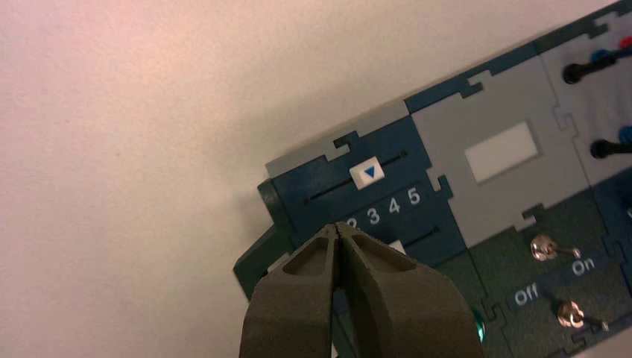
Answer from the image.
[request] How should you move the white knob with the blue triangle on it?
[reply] Grip it lightly from its sides and slide it gently along its slot without pressing down hard.
[request] What's the depth of pixel column 94, row 326 in this frame?
[reply] Roughly 11.2 inches.
[request] I want to know how far the top slider at column 367, row 171 is from the camera.
[reply] Roughly 8.0 inches.
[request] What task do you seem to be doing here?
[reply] You seem to be reaching over a control panel to operate one of its sliders.
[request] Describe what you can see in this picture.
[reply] A dark gripper reaches over a dark blue, grey and green panel of interlocking pieces on a pale surface, with sliders, printed numbers, metal toggle switches marked On and Off, and a blank white rectangle.
